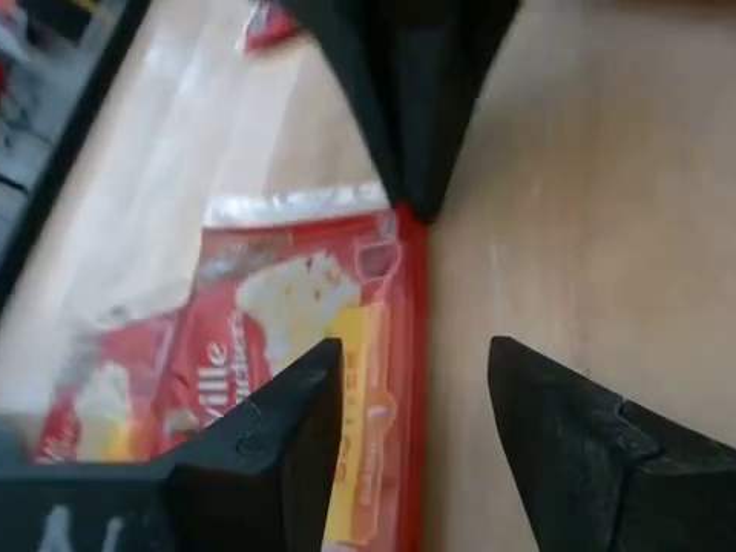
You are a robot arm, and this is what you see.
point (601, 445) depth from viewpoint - 2.5 in
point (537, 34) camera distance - 6.4 in
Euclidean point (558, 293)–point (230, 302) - 4.6 in
